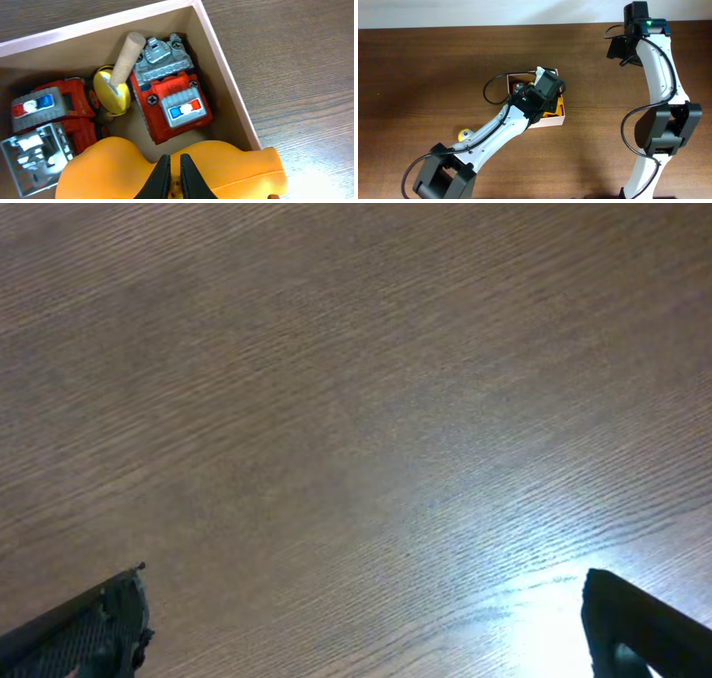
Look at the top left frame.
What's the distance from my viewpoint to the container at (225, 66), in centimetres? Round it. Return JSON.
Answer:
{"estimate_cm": 13}
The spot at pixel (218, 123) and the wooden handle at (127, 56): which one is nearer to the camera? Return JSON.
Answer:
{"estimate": "wooden handle at (127, 56)"}
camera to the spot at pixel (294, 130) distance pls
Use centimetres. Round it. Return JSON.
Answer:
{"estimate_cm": 23}
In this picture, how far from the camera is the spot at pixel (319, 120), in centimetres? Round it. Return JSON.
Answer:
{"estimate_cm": 24}
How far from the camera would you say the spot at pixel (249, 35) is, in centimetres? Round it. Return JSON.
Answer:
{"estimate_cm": 25}
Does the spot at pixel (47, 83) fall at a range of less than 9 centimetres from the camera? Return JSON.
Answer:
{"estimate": false}
